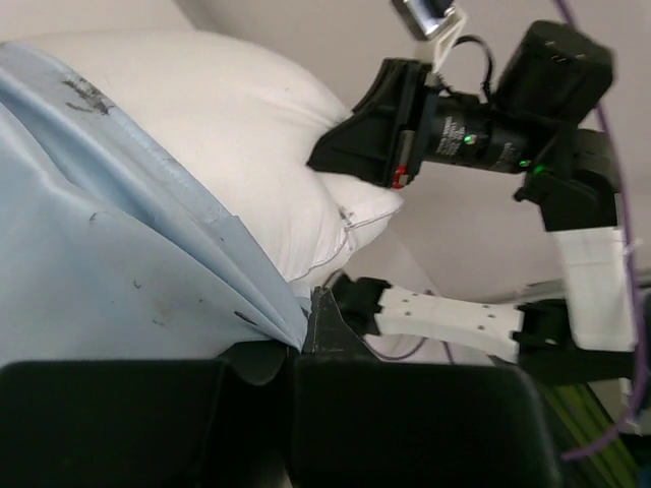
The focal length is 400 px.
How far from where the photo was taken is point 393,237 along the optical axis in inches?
35.89

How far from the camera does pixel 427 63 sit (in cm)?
30.8

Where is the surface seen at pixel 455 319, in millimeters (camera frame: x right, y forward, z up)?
(176, 543, -98)

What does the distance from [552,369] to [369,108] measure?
1.247ft

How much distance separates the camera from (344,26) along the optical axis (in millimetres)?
679

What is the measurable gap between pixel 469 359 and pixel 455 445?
0.96 meters

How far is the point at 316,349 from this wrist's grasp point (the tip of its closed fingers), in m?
0.07

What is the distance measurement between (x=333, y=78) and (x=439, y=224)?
35.7cm

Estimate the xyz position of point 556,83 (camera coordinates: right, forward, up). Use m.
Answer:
(0.167, 0.285, 0.118)

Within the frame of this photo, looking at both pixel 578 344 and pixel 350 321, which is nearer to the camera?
pixel 578 344

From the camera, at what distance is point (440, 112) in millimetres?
321

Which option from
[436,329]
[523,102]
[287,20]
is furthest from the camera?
[287,20]

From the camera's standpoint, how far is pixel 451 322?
0.54 meters

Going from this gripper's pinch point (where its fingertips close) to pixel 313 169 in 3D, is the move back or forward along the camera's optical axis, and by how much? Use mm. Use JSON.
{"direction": "forward", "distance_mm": 180}

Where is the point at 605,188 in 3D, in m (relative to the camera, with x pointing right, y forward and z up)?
(0.226, 0.319, 0.048)

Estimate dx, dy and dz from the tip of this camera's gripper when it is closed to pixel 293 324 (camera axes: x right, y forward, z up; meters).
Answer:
(-0.002, -0.049, -0.003)

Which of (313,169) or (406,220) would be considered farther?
(406,220)

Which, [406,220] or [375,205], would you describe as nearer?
[375,205]

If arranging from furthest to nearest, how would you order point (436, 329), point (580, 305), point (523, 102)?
point (436, 329) > point (580, 305) > point (523, 102)

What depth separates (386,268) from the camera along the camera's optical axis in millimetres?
870

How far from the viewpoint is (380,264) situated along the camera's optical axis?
0.86m

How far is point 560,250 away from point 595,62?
6.89 inches

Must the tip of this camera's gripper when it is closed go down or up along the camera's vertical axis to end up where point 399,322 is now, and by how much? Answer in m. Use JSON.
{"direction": "down", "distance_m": 0.092}

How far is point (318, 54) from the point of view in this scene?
28.83 inches

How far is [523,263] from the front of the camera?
0.79 metres

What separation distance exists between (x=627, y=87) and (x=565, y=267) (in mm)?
335

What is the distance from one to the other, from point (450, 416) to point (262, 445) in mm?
37
